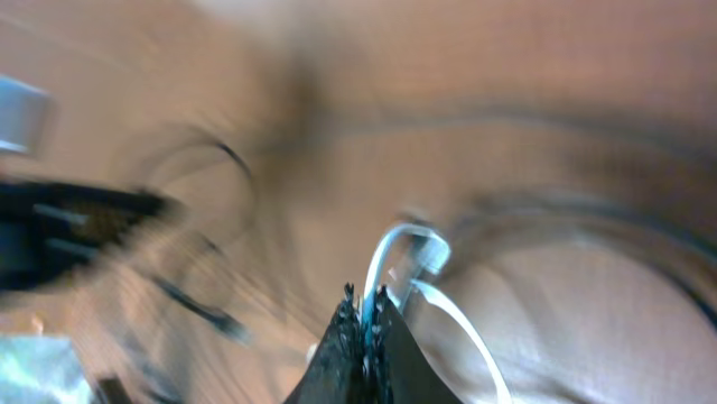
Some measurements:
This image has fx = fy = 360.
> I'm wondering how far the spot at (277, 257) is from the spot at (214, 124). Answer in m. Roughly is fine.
0.24 m
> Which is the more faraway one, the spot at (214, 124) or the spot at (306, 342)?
the spot at (214, 124)
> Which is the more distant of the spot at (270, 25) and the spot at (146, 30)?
the spot at (146, 30)
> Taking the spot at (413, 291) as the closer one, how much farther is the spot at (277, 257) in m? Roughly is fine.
0.10 m
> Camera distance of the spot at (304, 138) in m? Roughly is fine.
0.33 m
